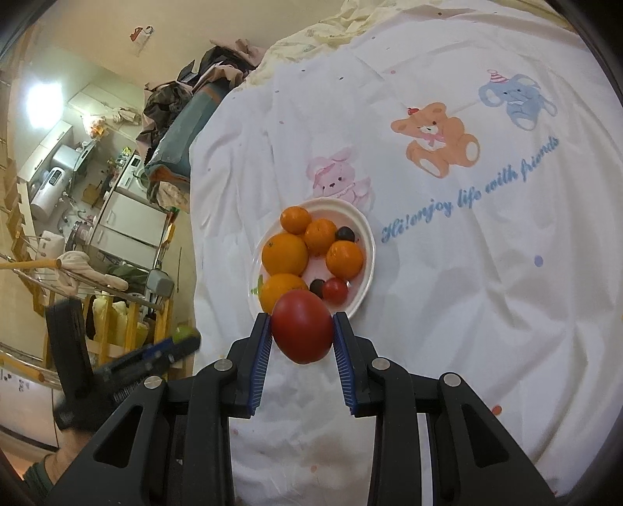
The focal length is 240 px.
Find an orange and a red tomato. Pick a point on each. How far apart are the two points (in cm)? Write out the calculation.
Orange: at (345, 257), depth ≈ 25.9 cm
Red tomato: at (301, 322), depth ≈ 11.2 cm
Gap across the image ≈ 5.7 cm
Depth gap = 25.9 - 11.2 = 14.7 cm
Total distance = sqrt(gap across the image^2 + depth gap^2) = sqrt(5.7^2 + 14.7^2) = 15.8 cm
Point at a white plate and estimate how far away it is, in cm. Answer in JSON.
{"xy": [342, 213], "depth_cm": 30.3}
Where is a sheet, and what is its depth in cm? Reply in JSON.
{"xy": [481, 118], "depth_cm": 20.5}
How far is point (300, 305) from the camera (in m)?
0.12
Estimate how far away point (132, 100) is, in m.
2.05
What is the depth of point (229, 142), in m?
0.57
